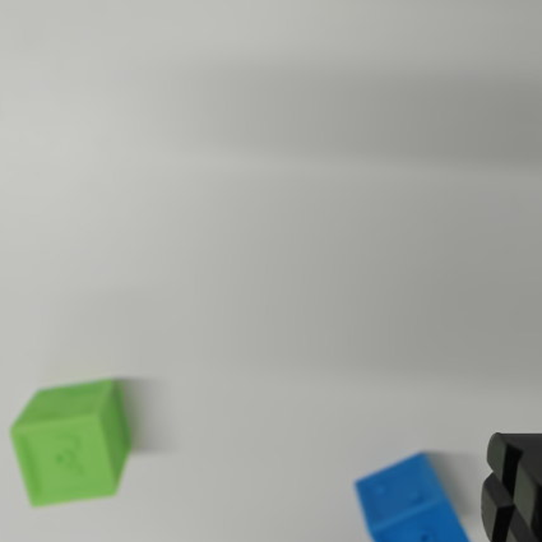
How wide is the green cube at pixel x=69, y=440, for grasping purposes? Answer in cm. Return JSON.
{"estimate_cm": 7.6}
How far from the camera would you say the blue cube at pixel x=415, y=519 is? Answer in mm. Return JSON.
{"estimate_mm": 405}
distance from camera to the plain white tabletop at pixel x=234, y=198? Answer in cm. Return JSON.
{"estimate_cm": 40.0}
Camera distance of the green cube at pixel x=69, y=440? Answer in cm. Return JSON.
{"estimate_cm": 38.9}
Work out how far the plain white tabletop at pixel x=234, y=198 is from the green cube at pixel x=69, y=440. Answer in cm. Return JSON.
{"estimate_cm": 17.7}
